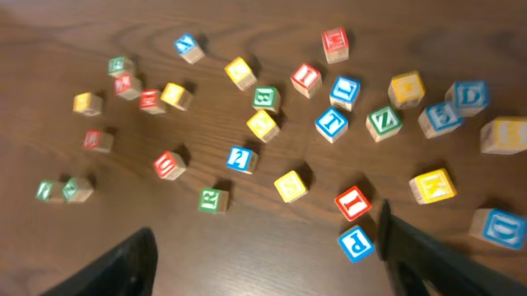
Operator: Which way should the gripper drift, left or right, to steer clear of the green-printed cube at [383, 120]?
Robot: Left
Operator: Which side of the photo, bottom or top, should a crop start from so that the block at [431, 185] disappears before the green-printed cube at [383, 120]?
Robot: Bottom
Operator: Which side of the image centre is crowded by the blue-printed cube at [356, 243], left or right?
Robot: Right
Operator: If the photo were rotated 360 degrees, which side would the blue-printed cube at [356, 243] end up on, left or right?
Robot: Right
Operator: Scanning this photo from bottom to top, which of the green-printed cube at [383, 120] or the block at [431, 185] do you reach last?
Robot: The green-printed cube
